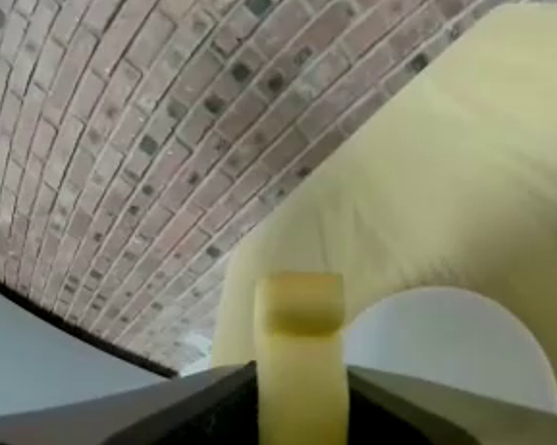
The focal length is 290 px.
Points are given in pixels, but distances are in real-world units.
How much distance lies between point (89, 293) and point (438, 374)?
1.209 m

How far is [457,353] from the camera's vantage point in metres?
0.137

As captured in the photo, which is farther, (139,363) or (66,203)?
(139,363)

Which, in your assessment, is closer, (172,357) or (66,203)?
(66,203)

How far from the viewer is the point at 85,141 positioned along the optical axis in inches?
25.15

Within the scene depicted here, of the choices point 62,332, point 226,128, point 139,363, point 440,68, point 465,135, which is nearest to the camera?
point 465,135

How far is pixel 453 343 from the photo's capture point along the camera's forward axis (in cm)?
14.2

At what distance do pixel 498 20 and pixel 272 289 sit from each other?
461 mm

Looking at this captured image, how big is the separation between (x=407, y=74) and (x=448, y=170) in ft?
1.363

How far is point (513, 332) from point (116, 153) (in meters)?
0.783

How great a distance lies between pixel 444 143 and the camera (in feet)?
0.836

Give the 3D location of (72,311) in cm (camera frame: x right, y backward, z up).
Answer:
(-89.8, -109.4, -37.8)

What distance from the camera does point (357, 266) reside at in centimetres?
25.9

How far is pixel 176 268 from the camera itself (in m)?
0.898

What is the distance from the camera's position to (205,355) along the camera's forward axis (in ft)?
4.115

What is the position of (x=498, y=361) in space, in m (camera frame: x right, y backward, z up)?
(0.110, -0.116, -0.070)

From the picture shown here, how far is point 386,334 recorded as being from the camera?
0.601 ft

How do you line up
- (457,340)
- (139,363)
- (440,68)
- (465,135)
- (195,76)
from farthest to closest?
(139,363)
(195,76)
(440,68)
(465,135)
(457,340)

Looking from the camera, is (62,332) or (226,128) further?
(62,332)

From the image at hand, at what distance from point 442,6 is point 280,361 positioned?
2.202ft

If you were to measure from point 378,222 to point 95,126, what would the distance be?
67.4cm

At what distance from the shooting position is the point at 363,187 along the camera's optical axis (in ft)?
1.067

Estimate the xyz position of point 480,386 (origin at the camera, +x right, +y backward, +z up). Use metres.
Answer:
(0.102, -0.116, -0.083)
